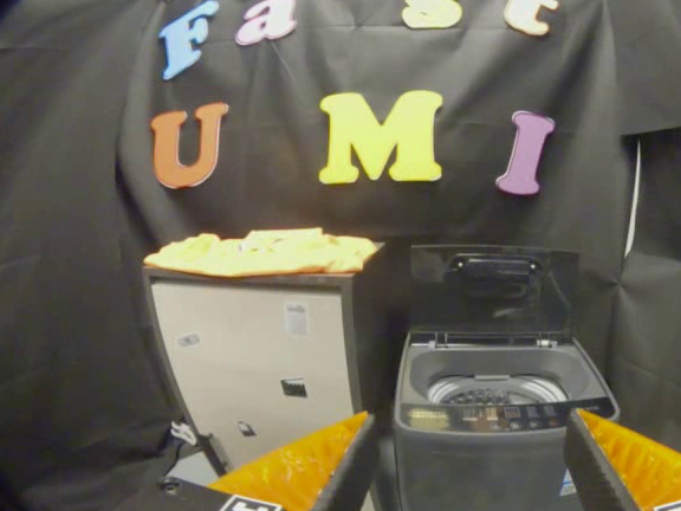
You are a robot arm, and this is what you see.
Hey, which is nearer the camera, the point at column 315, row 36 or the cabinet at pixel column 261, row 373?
the cabinet at pixel column 261, row 373
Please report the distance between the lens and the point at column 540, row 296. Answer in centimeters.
about 68.8 cm
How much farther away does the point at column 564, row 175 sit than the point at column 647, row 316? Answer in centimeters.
about 19.8 cm
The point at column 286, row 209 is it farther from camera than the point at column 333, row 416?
yes
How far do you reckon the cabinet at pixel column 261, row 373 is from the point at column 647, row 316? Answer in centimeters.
about 99.9 cm
